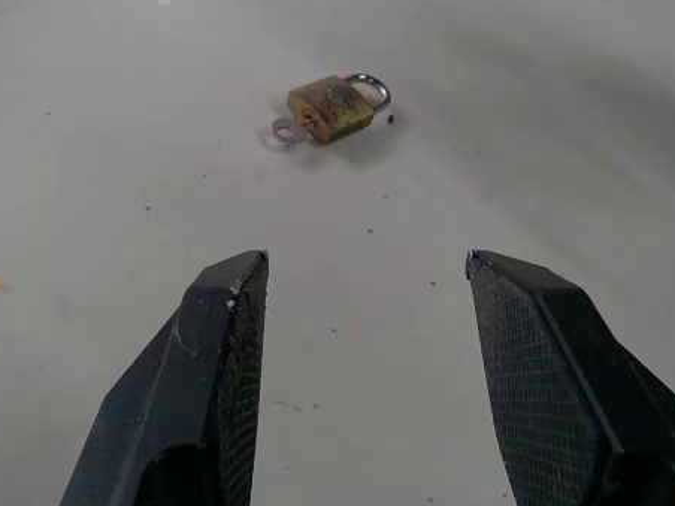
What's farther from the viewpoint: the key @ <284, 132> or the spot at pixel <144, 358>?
It's the key @ <284, 132>.
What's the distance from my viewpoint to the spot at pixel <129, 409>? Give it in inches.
About 2.5 in.
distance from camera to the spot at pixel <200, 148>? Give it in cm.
Close to 19.6 cm.
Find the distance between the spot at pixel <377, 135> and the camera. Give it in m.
Around 0.219 m.
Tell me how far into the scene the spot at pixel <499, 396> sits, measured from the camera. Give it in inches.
Depth: 3.5 in.
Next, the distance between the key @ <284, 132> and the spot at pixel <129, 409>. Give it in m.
That's roughly 0.158 m.
